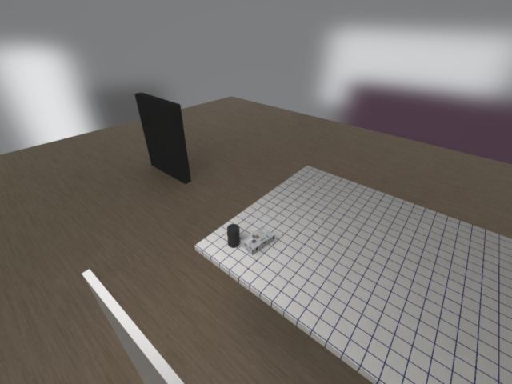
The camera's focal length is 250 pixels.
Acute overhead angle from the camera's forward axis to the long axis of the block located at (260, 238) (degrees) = 46
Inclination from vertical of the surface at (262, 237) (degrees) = 87
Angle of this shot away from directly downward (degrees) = 56
